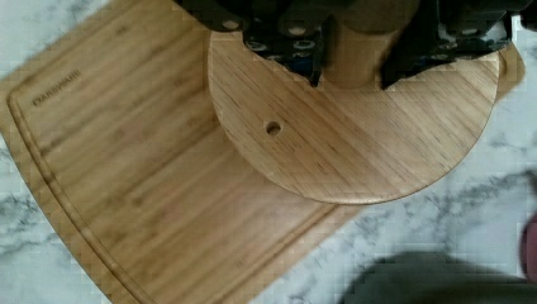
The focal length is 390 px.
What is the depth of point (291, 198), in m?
0.336
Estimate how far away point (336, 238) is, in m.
0.347
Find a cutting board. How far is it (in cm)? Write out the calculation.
Pixel: (180, 228)
Opposite edges: (61, 40), (262, 288)
Size in the image = √((262 - 61)² + (288 - 40)²) = 319 px
Real size ≈ 29.1 cm
Distance from the camera = focal length · real size / size in the image = 390 · 29.1 / 319 = 35.6 cm
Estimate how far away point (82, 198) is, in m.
0.339
